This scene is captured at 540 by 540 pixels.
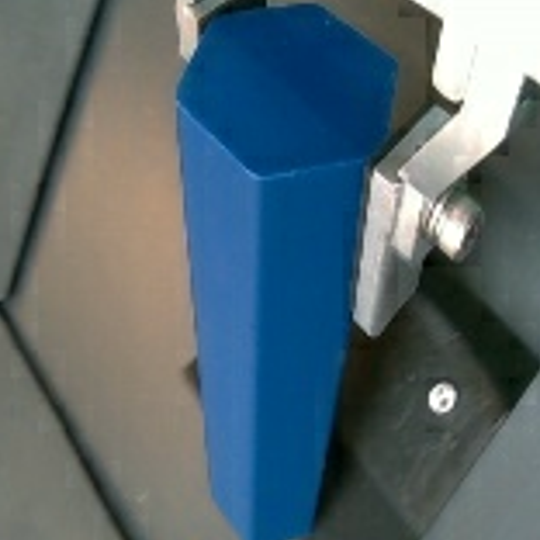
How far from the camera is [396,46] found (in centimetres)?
24.3

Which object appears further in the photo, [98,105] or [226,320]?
[98,105]

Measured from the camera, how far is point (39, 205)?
385 millimetres

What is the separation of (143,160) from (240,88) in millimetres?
217

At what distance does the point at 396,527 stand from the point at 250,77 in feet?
0.563

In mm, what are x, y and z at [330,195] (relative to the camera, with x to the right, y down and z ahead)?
(13, -12, 115)

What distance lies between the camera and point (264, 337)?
138 mm

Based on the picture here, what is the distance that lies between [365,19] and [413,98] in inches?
1.45

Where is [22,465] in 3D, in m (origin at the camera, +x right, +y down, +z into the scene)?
(-0.167, 0.099, 0.359)

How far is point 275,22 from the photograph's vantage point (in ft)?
0.456

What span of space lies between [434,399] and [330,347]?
95 mm

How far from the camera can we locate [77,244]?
0.364 m

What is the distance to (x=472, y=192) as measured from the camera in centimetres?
22.5

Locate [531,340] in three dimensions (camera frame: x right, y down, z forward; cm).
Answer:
(10.5, 2.1, 21.3)

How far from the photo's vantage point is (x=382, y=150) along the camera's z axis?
0.375 ft

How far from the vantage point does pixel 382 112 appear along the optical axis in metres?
0.120

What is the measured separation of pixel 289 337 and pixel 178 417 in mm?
196

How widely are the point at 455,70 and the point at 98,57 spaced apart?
29.5cm

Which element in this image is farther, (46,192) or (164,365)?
(46,192)

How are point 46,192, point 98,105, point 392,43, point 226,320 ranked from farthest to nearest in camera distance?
point 46,192, point 98,105, point 392,43, point 226,320

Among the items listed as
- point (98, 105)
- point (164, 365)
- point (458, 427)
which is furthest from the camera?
point (98, 105)

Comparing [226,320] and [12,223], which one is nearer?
[226,320]

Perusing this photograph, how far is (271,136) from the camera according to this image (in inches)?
4.56
